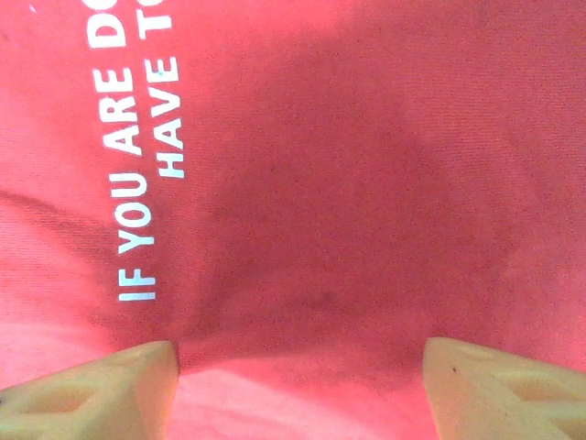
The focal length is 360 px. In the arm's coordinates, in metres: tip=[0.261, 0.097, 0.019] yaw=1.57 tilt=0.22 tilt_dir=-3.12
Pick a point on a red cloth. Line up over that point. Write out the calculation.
Red cloth: at (377, 197)
Going straight down, the gripper lands at: (299, 342)
Gap right in the picture ≈ 0.020 m
Gap up in the picture ≈ 0.040 m
Picture right, in the arm's axes = (cos(yaw), sin(yaw)) = (cos(1.57), sin(1.57)) = (0.001, 1.000)
Picture up, in the arm's axes = (-sin(yaw), cos(yaw)) = (-1.000, 0.001)
Move = gap right * picture right + gap up * picture up = 0.020 * (0.001, 1.000) + 0.040 * (-1.000, 0.001) = (-0.040, 0.020) m
New position = tip + move = (0.261, 0.097) + (-0.040, 0.020) = (0.221, 0.117) m
Distance to move = sqrt((-0.040)^2 + 0.020^2) = 0.045 m
Lined up to begin with (within 0.02 m)? 0.045 >= 0.02, so no
